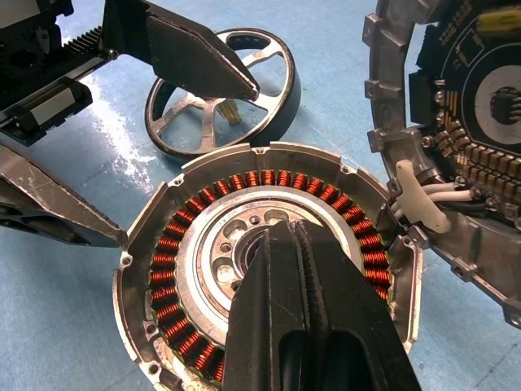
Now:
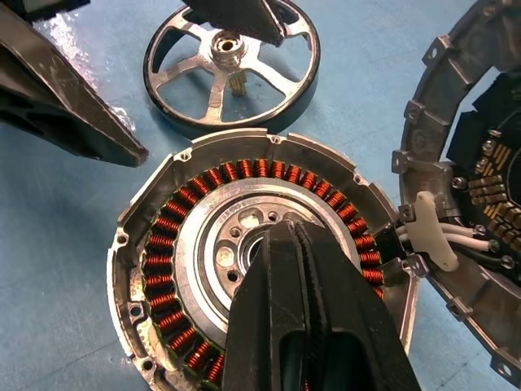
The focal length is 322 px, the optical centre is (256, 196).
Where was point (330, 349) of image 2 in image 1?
on the gripper
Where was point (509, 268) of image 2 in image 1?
[495, 210]
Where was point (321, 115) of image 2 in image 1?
[316, 122]
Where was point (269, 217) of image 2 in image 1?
[264, 219]
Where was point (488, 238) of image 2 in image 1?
[468, 186]
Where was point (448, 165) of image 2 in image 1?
[415, 129]
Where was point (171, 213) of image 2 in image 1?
[170, 233]
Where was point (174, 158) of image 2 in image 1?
[168, 185]
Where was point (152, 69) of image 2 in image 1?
[153, 118]
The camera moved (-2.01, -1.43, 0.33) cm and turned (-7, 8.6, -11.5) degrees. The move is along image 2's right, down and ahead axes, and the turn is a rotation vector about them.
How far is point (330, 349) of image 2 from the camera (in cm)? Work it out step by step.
Match in image 1: it moves with the camera, so can't triangulate
Estimated depth ~ 5.7 cm
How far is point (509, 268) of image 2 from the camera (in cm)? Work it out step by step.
Match in image 1: (495, 210)
Lens distortion: small
Corrected for the turn = (495, 210) rotated by (7, -8.6, 11.5) degrees = (423, 210)
Parallax in x = 423 - 509 = -86 px
Pixels from centre = 423 - 256 = 167 px
Depth = (focal length * move right - pixels from centre * move ahead) / parallax = (322 * (-2.01) - 167 * 0.33) / (-86) = (-647.22 - 55.11) / (-86) = -702.33 / (-86) = 8.2 cm
